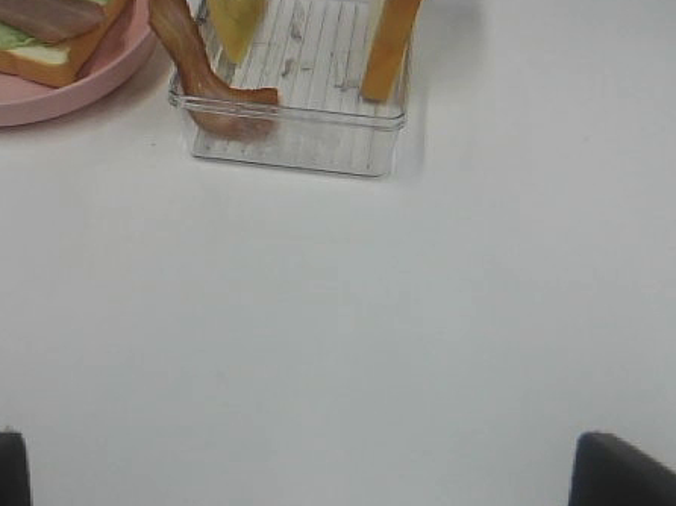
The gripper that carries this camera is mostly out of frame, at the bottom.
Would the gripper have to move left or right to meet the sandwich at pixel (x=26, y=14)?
My answer: left.

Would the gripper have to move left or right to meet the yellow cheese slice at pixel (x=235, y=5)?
My answer: left.

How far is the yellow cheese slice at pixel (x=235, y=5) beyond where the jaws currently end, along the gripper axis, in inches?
Approx. 16.8 in.

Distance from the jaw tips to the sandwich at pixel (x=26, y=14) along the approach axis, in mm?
The sandwich at pixel (x=26, y=14): 398 mm.

